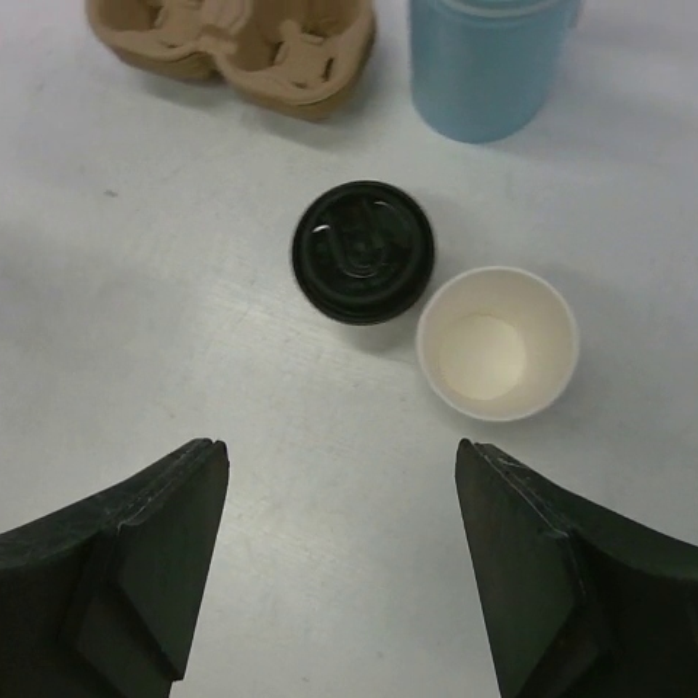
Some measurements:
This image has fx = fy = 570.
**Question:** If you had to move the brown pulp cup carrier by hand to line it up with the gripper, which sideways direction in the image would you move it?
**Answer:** right

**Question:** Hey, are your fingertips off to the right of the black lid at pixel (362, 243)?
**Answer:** nope

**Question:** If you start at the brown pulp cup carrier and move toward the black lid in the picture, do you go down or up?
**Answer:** down

